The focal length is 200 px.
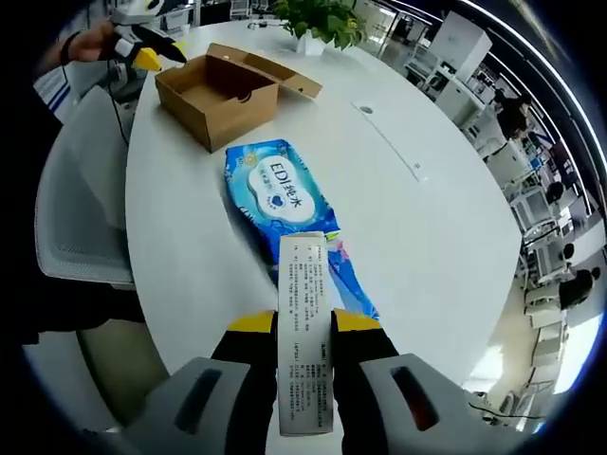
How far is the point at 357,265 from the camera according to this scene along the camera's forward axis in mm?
284

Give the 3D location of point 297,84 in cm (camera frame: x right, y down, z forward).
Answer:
(-1.4, -27.7, 32.8)

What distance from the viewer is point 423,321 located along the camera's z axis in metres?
0.266

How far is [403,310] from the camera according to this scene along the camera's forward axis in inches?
10.55

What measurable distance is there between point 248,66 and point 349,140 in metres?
0.400

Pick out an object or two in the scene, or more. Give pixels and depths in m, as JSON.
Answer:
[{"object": "pack", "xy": [280, 198], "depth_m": 0.257}]

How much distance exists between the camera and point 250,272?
0.823 ft

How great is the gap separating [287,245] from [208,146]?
28.7 cm

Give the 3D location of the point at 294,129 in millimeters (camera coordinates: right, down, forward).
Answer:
(-20, -193, 375)

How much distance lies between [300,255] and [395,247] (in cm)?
25.3

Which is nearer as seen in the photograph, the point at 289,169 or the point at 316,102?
the point at 289,169

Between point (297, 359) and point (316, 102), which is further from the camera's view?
point (316, 102)

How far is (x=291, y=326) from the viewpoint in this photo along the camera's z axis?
9.0 cm

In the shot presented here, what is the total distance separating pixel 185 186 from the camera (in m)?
0.279

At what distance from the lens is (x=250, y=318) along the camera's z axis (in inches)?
3.62

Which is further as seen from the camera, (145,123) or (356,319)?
(145,123)

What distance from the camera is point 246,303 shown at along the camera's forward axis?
0.764 feet
